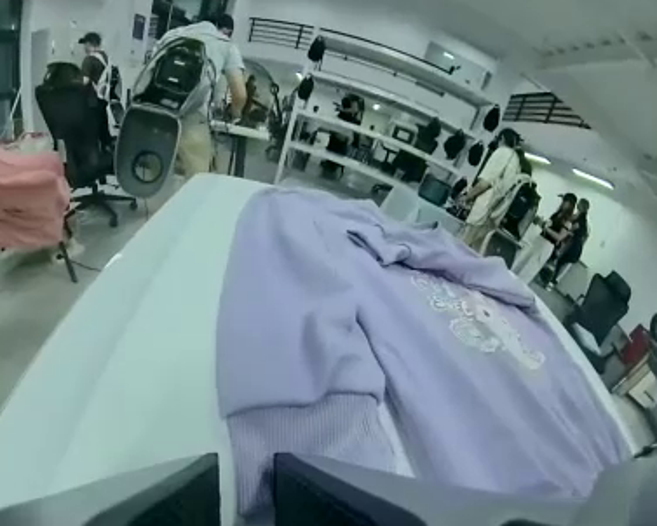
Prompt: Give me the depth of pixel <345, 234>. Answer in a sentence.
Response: The estimated depth of pixel <345, 234> from the camera is 36.3 cm.

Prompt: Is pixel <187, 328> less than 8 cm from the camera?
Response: No.

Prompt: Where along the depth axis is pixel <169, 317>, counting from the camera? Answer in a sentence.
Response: In camera coordinates, pixel <169, 317> has a depth of 14.6 cm.

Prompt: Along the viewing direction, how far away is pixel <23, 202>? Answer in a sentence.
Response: From the viewpoint of this photo, pixel <23, 202> is 68.1 cm away.

